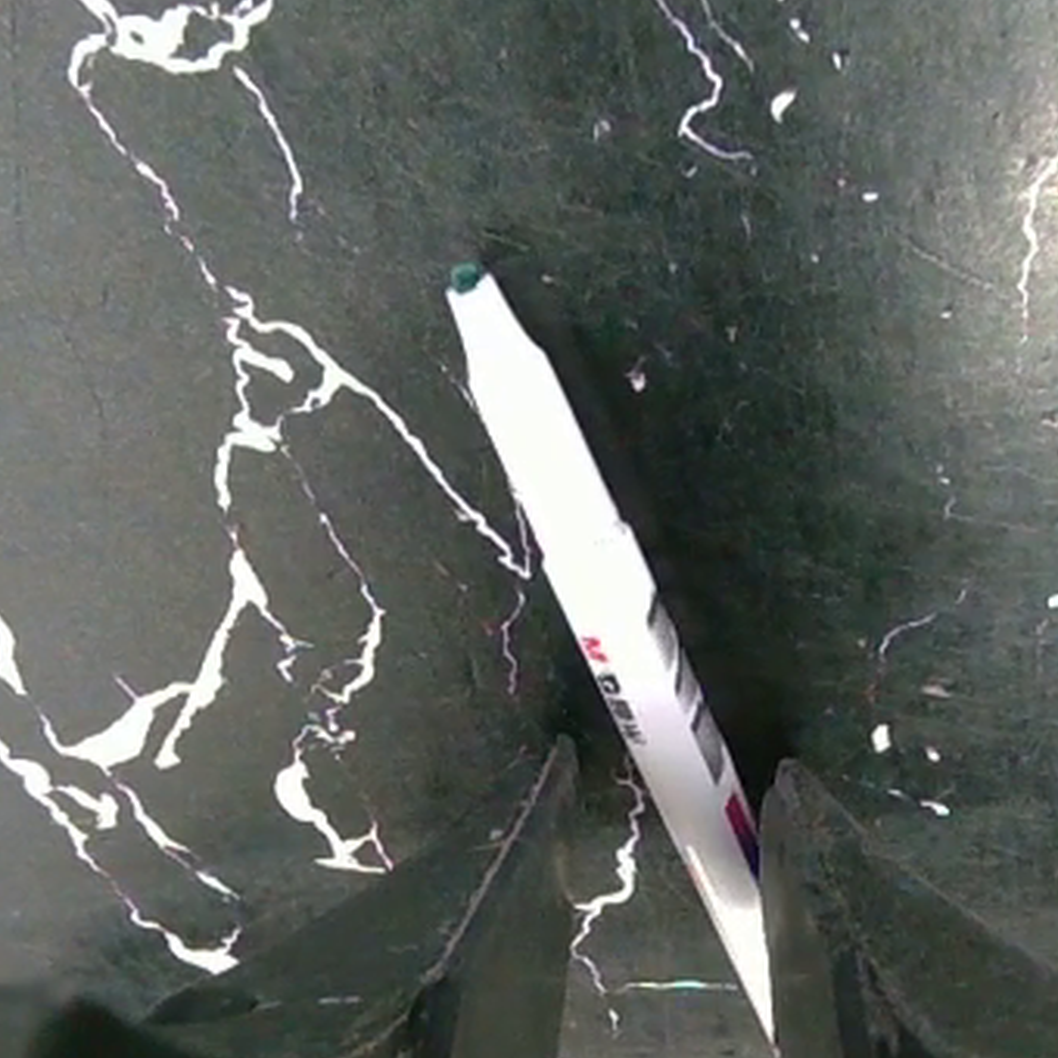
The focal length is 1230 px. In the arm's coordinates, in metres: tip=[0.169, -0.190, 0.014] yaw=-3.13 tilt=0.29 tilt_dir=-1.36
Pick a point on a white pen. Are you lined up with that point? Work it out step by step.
White pen: pixel (592, 567)
Spot straight below the gripper: (663, 773)
Error right in the image ≈ -0.007 m
Error up in the image ≈ 0.034 m
Image right, in the arm's axes = (cos(yaw), sin(yaw)) = (cos(-3.13), sin(-3.13)) = (-1.000, -0.012)
Image up, in the arm's axes = (-sin(yaw), cos(yaw)) = (0.012, -1.000)
Move = error right × image right + error up × image up = -0.007 × (-1.000, -0.012) + 0.034 × (0.012, -1.000) = (0.007, -0.034) m
New position = tip + move = (0.169, -0.190) + (0.007, -0.034) = (0.176, -0.224) m
Length of the move = √(0.007² + (-0.034)²) = 0.035 m
Lined up (within 0.02 m)? 0.035 ≥ 0.02, so no
